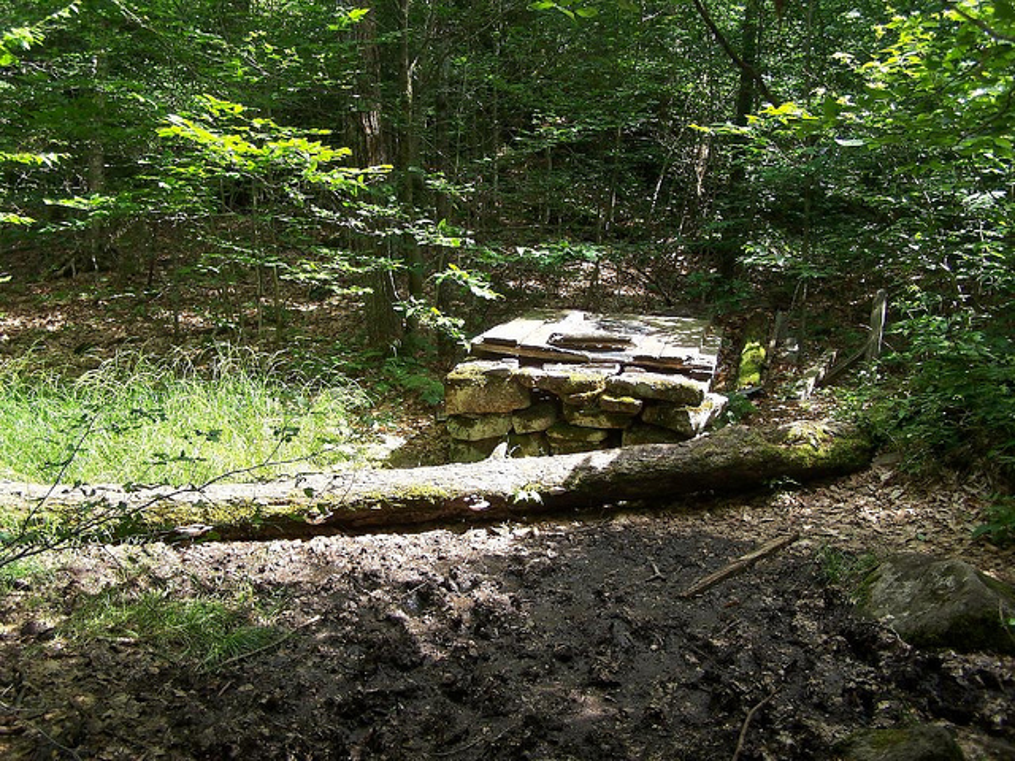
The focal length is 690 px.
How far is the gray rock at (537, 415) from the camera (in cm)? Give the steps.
Edge pixels: (511, 427), (558, 408)
Physical size ≈ 40.3 cm
Size in the image = √((558 - 511)² + (427 - 408)²) = 51 px
Depth = focal length · physical size / size in the image = 690 · 40.3 / 51 = 545.2 cm
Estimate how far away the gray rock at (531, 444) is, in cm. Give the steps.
Edge pixels: (508, 446), (549, 444)
Physical size ≈ 33.0 cm
Size in the image = √((549 - 508)² + (446 - 444)²) = 41 px
Depth = focal length · physical size / size in the image = 690 · 33.0 / 41 = 555.4 cm
